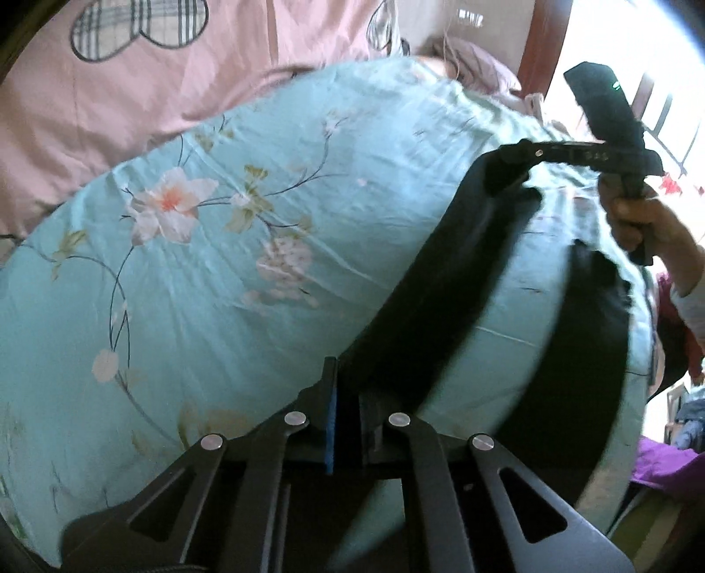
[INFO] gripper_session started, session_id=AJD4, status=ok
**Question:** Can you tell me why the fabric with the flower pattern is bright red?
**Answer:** The fabric with the flower pattern isn't red; it's a light blue-green.

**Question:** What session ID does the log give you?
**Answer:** The log gives the session ID as AJD4.

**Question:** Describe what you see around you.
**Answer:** I see a bed with a light blue-green floral cover and some pink fabric at the upper left. A dark garment is stretched across the bed, with my gripper at the near end and a hand holding another black gripper device at the far end. Bright light comes in at the upper right.

**Question:** Between point (355, 222) and the black pants at (445, 282), which is further from where the shot was taken?
**Answer:** point (355, 222)

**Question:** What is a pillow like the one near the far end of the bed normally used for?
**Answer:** Resting your head while sleeping

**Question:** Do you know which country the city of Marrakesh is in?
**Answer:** Morocco

